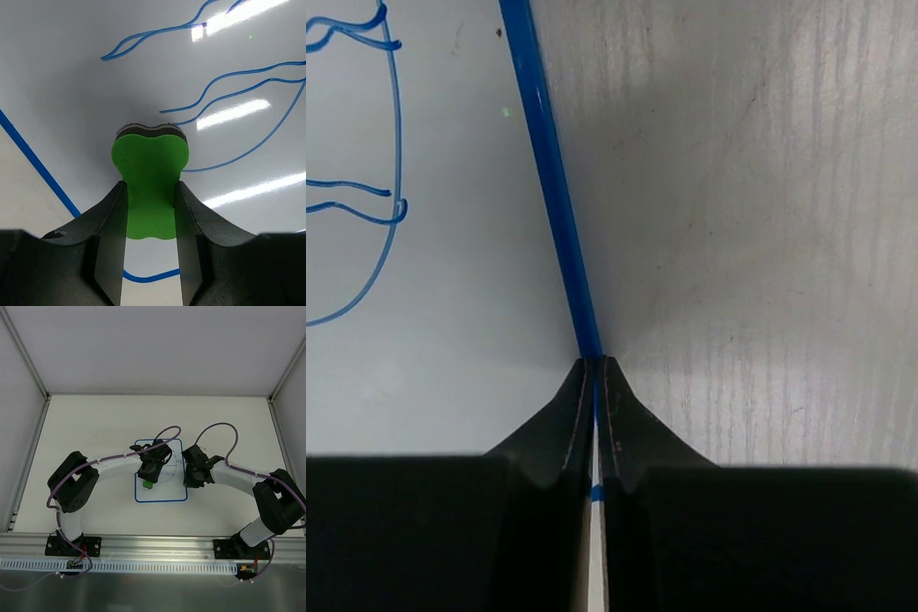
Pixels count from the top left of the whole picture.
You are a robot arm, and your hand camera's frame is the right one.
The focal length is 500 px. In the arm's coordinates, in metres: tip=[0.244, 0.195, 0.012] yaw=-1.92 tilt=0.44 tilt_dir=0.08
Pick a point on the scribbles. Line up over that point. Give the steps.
Scribbles: at (310, 210)
Spot straight below the gripper: (598, 362)
Gap right in the image ≈ -0.084 m
Gap up in the image ≈ 0.045 m
Image right, in the arm's axes = (cos(yaw), sin(yaw)) = (cos(-1.92), sin(-1.92)) = (-0.342, -0.940)
Image up, in the arm's axes = (-sin(yaw), cos(yaw)) = (0.940, -0.342)
Move = gap right × image right + gap up × image up = -0.084 × (-0.342, -0.940) + 0.045 × (0.940, -0.342) = (0.071, 0.064) m
New position = tip + move = (0.244, 0.195) + (0.071, 0.064) = (0.315, 0.259) m
Length of the move = √(0.071² + 0.064²) = 0.096 m
Lined up before the move (within 0.02 m)? 0.096 ≥ 0.02, so no
